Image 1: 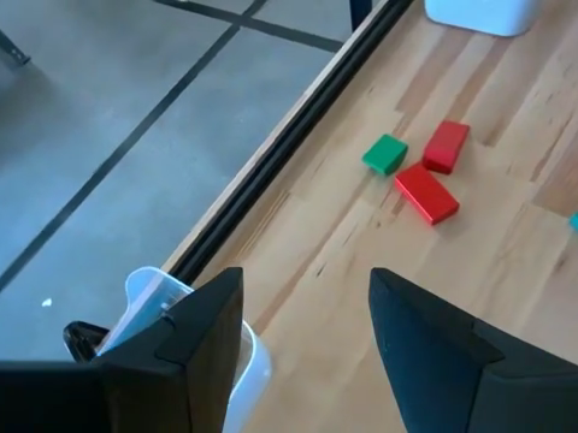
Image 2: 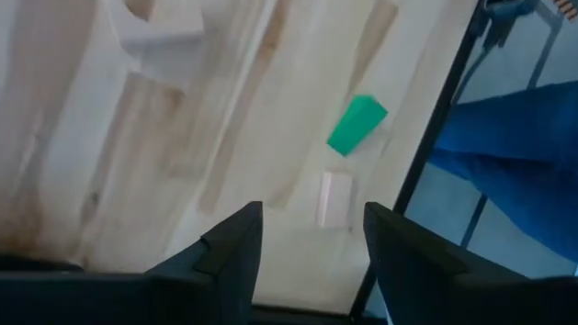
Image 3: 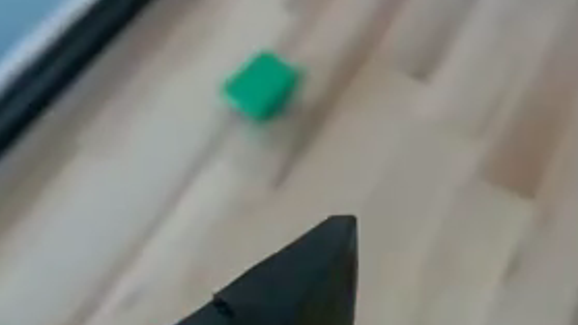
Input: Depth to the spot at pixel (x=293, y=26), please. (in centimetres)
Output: From the lens, the spot at pixel (x=293, y=26) is about 45 cm away.
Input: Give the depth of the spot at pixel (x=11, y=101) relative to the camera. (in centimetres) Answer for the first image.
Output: From the look of it, the spot at pixel (x=11, y=101) is 229 cm from the camera.
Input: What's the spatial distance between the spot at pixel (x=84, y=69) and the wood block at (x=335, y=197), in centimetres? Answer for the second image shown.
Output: The segment joining the spot at pixel (x=84, y=69) and the wood block at (x=335, y=197) has a length of 26 cm.
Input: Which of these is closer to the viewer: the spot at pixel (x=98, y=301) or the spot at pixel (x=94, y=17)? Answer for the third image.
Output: When the spot at pixel (x=98, y=301) and the spot at pixel (x=94, y=17) are compared by distance to the camera, the closer is the spot at pixel (x=98, y=301).
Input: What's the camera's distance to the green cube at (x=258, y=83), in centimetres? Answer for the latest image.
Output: The green cube at (x=258, y=83) lies at roughly 41 cm from the camera.
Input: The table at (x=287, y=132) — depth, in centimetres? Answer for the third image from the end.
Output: The z-distance from the camera to the table at (x=287, y=132) is 45 cm.
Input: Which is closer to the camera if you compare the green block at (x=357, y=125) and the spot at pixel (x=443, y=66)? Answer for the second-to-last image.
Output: Of the green block at (x=357, y=125) and the spot at pixel (x=443, y=66), the lower depth value goes to the green block at (x=357, y=125).
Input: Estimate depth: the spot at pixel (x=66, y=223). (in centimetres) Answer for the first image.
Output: The z-distance from the camera to the spot at pixel (x=66, y=223) is 171 cm.
